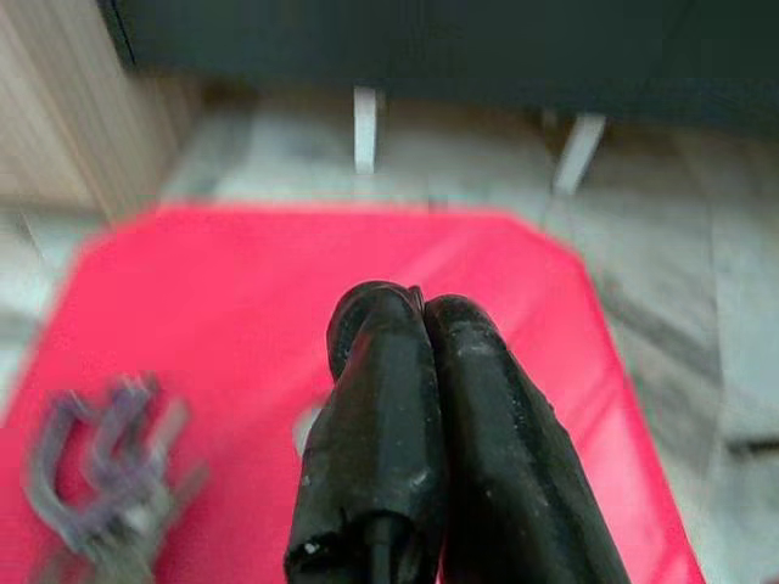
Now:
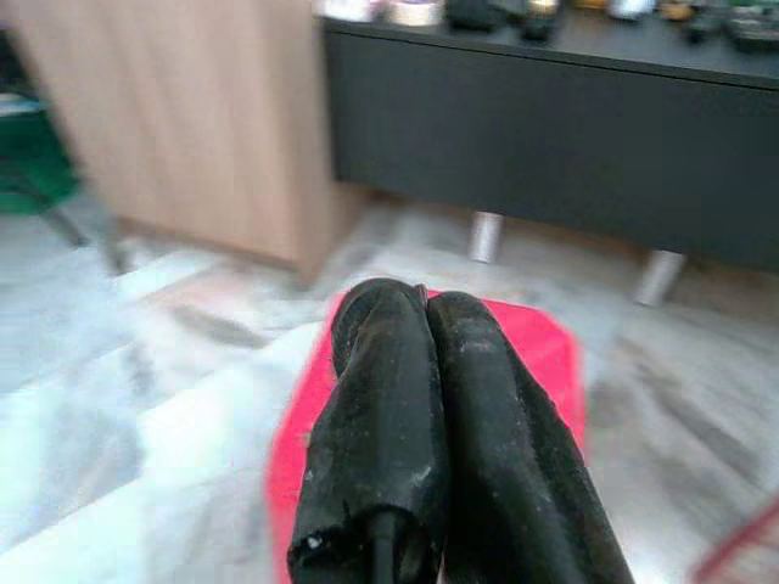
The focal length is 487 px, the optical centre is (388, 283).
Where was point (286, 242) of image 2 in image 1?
[72, 176]
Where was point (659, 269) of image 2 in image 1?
[578, 148]
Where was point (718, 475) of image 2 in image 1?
[679, 381]
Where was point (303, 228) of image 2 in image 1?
[93, 148]
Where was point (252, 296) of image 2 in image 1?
[45, 263]
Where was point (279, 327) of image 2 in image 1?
hidden
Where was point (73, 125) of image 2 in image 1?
out of view
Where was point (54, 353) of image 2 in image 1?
out of view
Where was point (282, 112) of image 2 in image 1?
out of view
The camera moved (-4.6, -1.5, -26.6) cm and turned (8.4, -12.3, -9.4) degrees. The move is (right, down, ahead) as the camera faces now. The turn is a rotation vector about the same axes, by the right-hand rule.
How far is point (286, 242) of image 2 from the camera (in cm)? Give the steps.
In image 1: (72, 176)
Lens distortion: small
With the camera's turn undone = (72, 176) rotated by (-8.4, 12.3, 9.4) degrees = (223, 220)
Shift in x = 223 − 286 = -63 px
Pixels from centre = 223 − 388 = -165 px
Depth = (focal length × move right − pixels from centre × move ahead) ÷ shift = (487 × (-4.6) − (-165) × (-26.6)) ÷ (-63) = (-2240.2 − 4389) ÷ (-63) = -6629.2 ÷ (-63) = 105.2 cm
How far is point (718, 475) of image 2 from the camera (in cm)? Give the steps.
In image 1: (679, 381)
Lens distortion: small
With the camera's turn undone = (679, 381) rotated by (-8.4, 12.3, 9.4) degrees = (834, 552)
Shift in x = 834 − 718 = 116 px
Pixels from centre = 834 − 388 = 446 px
Depth = (focal length × move right − pixels from centre × move ahead) ÷ shift = (487 × (-4.6) − 446 × (-26.6)) ÷ 116 = (-2240.2 − (-11863.6)) ÷ 116 = 9623.4 ÷ 116 = 83.0 cm
